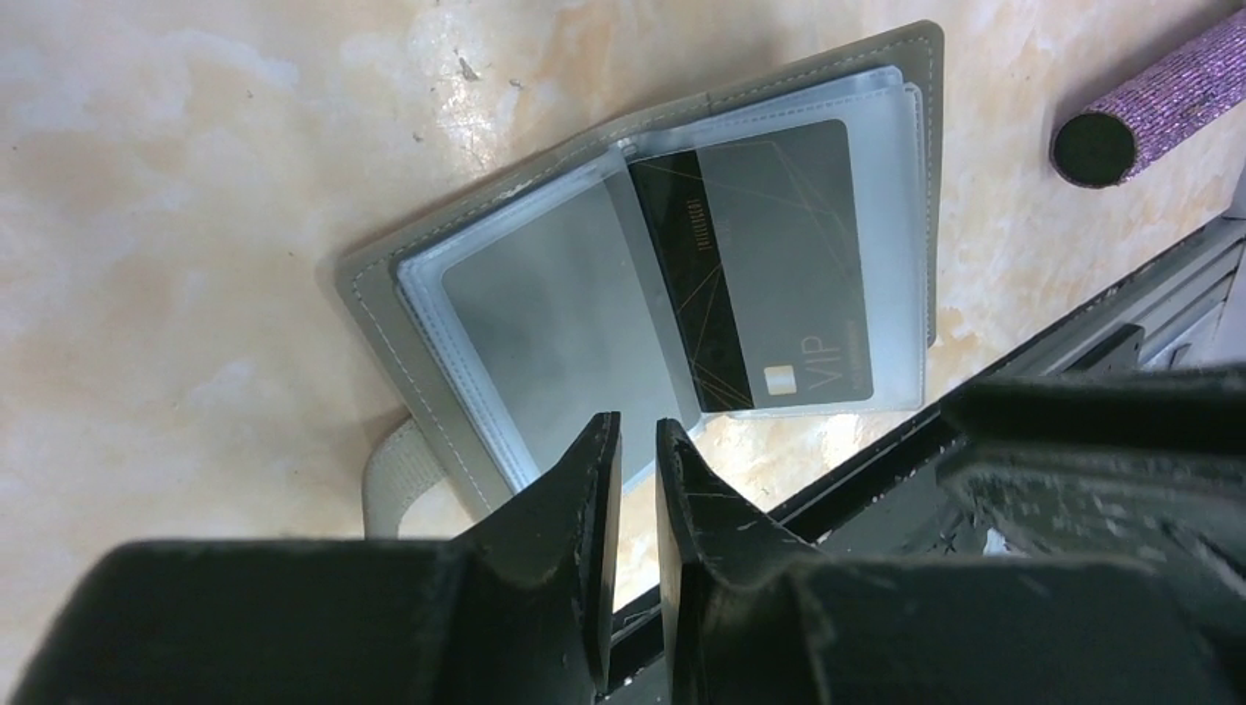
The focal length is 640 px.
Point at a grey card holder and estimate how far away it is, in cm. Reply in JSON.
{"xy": [681, 275], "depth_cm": 17.4}
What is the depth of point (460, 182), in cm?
14.3
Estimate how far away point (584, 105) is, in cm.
15.4
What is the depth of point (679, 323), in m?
0.182
